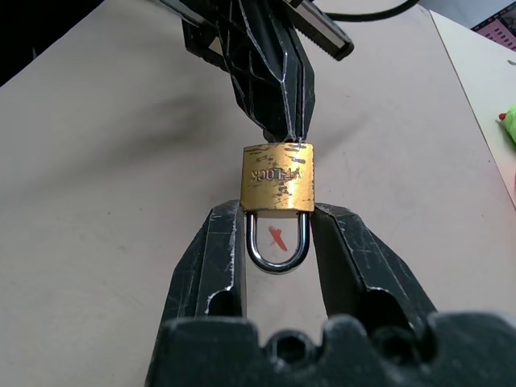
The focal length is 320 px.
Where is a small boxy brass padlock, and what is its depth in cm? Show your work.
Pixel: (278, 189)
Opposite edges: (277, 143), (277, 273)
Size in the image = 273 - 143 = 130 px
Physical size ≈ 4.3 cm
Depth = focal length * physical size / size in the image = 320 * 4.3 / 130 = 10.6 cm
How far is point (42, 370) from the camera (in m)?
0.119
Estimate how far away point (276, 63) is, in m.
0.117
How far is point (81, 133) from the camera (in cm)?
18.0
